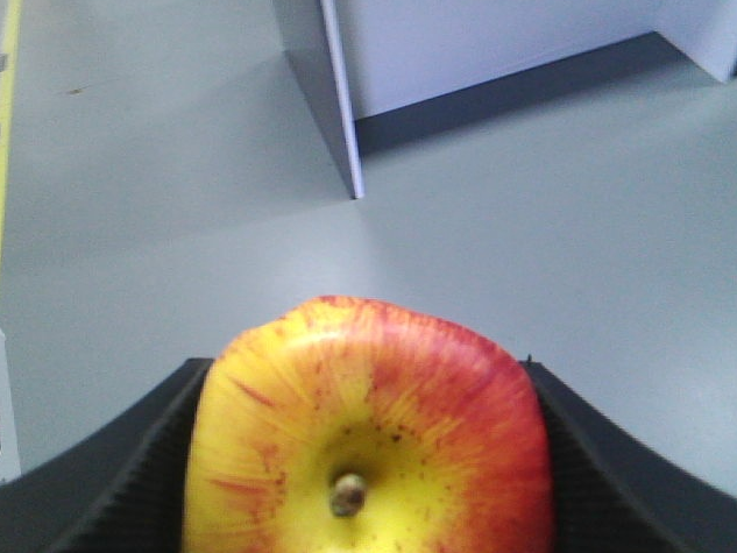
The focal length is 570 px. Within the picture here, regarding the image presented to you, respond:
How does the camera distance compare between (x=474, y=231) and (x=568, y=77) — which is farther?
(x=568, y=77)

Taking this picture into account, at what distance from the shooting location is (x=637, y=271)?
52.00 inches

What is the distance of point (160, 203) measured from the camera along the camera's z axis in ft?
5.287

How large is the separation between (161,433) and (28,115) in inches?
86.61

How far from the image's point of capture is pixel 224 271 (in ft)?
4.749

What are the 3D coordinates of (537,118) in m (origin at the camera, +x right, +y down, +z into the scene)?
(0.487, -0.458, 1.657)

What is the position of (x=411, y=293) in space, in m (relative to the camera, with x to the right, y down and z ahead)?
(0.101, 0.040, 1.353)

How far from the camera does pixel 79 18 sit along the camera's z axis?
225.7 cm

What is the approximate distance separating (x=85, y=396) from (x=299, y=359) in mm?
1363

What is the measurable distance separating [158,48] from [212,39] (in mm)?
196

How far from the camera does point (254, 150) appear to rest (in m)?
1.699

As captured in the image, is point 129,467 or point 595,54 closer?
point 129,467

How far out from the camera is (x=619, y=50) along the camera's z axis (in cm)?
180.2

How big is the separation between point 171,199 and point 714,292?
1373 millimetres

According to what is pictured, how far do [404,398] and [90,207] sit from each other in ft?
5.697

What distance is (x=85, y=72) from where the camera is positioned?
2028 mm

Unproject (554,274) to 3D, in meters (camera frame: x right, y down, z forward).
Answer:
(0.431, -0.006, 1.341)

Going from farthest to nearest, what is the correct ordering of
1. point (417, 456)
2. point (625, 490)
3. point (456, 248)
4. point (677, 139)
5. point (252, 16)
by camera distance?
point (252, 16), point (677, 139), point (456, 248), point (417, 456), point (625, 490)

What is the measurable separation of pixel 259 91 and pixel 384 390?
1907 millimetres

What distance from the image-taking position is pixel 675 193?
144.1cm

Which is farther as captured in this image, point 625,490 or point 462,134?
point 462,134

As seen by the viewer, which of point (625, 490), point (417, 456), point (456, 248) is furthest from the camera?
point (456, 248)

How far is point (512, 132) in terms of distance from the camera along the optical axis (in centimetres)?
163.5
